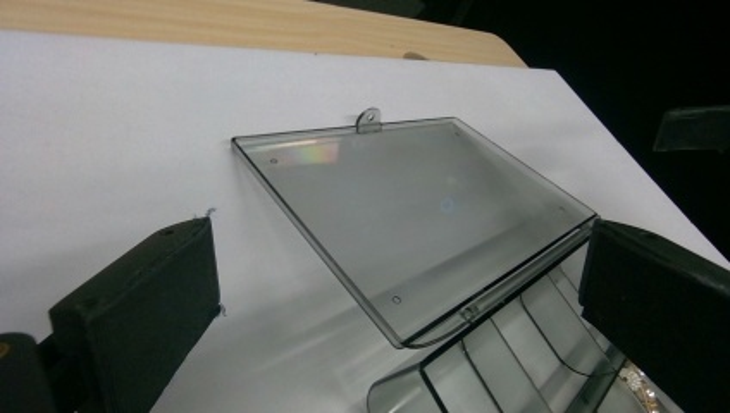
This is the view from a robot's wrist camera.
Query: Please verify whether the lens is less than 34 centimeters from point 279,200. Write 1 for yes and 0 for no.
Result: 1
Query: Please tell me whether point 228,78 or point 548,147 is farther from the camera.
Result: Point 548,147
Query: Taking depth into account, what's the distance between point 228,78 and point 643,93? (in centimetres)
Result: 105 centimeters
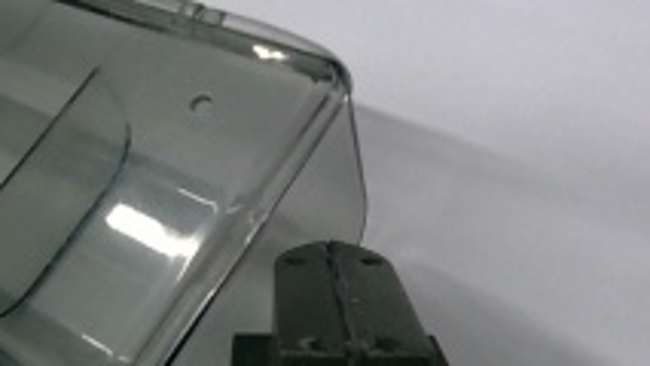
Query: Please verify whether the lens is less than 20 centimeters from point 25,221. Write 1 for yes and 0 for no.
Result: 1
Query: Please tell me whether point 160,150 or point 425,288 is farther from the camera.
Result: Point 160,150
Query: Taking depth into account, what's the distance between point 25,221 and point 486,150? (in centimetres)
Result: 10 centimeters
